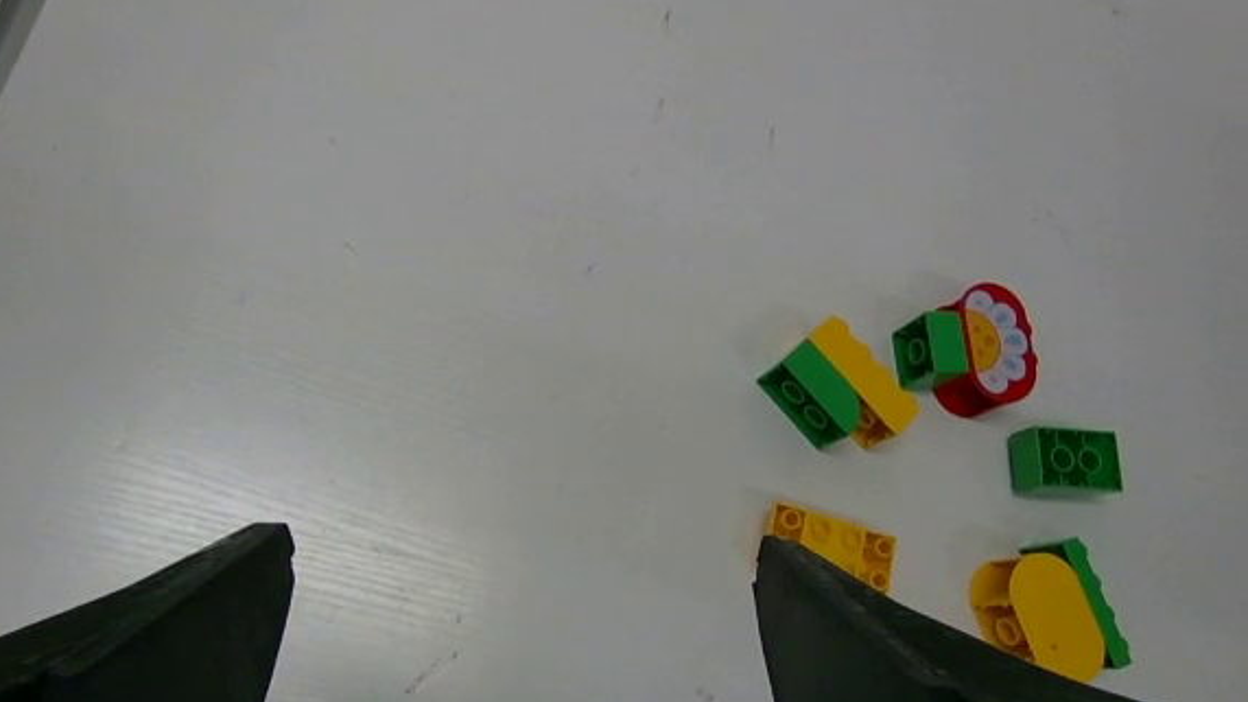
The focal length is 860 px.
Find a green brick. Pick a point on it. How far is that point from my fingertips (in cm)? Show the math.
Where the fingertips would meet: pixel (517, 552), depth: about 14.9 cm
Green brick: pixel (929, 359), depth: about 42.2 cm
Forward = object depth - fingertip depth = 42.2 - 14.9 = 27.3 cm
Right of the fingertips: about 19.2 cm
Down from the fingertips: about -6.4 cm
Total distance = sqrt(forward^2 + right^2 + down^2) = sqrt(27.3^2 + 19.2^2 + (-6.4)^2) = 34.0 cm
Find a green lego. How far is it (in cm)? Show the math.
Position in the image: (1056, 460)
Edge pixels: (1010, 461), (1117, 461)
Apparent size = 1117 - 1010 = 107 px
Actual size: about 5.5 cm
Distance from the camera = focal length * actual size / apparent size = 860 * 5.5 / 107 = 44.2 cm
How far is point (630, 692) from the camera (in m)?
0.39
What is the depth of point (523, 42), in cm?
44.9
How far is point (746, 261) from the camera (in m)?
0.44
